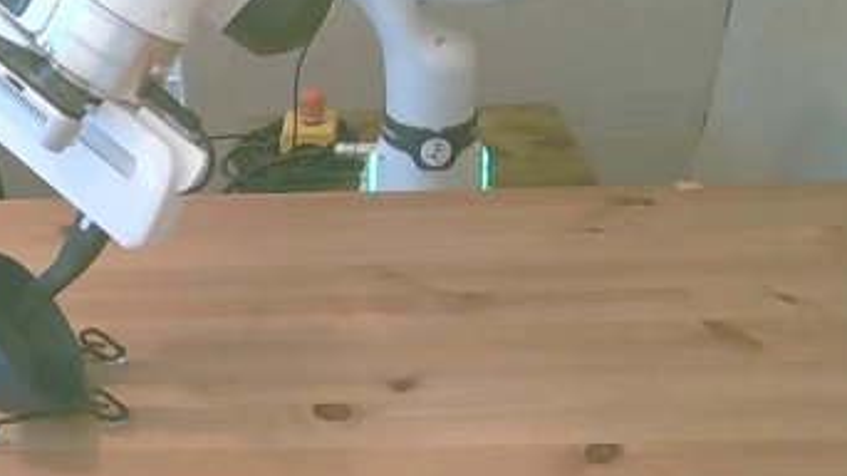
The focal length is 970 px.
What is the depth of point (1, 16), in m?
0.628
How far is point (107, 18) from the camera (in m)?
0.582
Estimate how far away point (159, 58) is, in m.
0.607
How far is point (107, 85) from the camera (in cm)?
60.0
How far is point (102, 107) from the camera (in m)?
0.617
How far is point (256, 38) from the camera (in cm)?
68.4
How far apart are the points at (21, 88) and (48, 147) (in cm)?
4.4
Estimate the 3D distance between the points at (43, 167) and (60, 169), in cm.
1.4
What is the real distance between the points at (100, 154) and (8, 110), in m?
0.077
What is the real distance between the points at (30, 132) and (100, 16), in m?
0.103
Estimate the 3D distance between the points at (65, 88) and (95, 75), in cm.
2.7
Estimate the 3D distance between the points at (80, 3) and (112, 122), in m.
0.075
